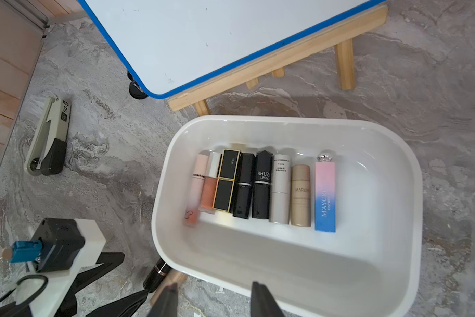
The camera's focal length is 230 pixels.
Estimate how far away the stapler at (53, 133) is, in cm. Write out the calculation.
Physical span ≈ 14.7 cm
Edges: (40, 174), (65, 101)
Span in the image = √((65 - 40)² + (174 - 101)²) = 77 px
Distance from the camera = focal length · physical span / span in the image = 230 · 14.7 / 77 = 43.9 cm
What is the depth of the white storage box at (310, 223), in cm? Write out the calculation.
Physical span ≈ 24.5 cm
Edges: (152, 213), (421, 230)
Span in the image = √((421 - 152)² + (230 - 213)²) = 270 px
Distance from the camera = focal length · physical span / span in the image = 230 · 24.5 / 270 = 20.9 cm
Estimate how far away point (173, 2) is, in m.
0.213
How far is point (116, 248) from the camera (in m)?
0.362
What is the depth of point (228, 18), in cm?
22.0
